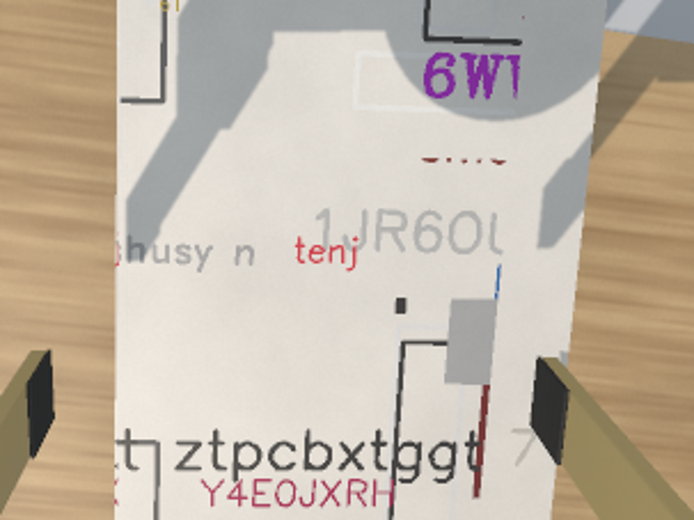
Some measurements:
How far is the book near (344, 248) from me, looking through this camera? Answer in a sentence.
The book near (344, 248) is at a depth of 0.215 metres.
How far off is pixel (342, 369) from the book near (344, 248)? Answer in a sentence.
The distance from the book near (344, 248) to pixel (342, 369) is 0.037 metres.
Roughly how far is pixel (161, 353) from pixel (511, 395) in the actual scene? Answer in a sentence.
The actual distance between pixel (161, 353) and pixel (511, 395) is close to 0.105 metres.
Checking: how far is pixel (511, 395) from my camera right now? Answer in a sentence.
Pixel (511, 395) is at a depth of 0.236 metres.
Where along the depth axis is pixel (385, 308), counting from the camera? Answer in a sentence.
Measured from the camera, pixel (385, 308) is 0.221 metres away.
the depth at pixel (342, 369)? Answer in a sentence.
Measured from the camera, pixel (342, 369) is 0.224 metres away.
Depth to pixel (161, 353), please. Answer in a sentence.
Pixel (161, 353) has a depth from the camera of 0.213 metres.
